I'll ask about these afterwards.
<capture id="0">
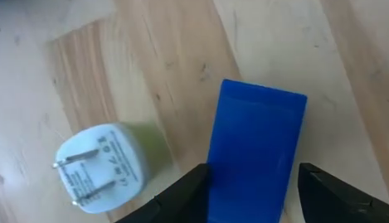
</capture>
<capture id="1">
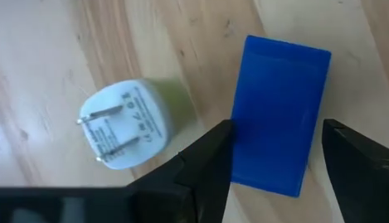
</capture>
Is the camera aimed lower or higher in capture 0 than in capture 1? Higher
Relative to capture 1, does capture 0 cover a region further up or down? Up
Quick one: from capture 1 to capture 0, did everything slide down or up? Down
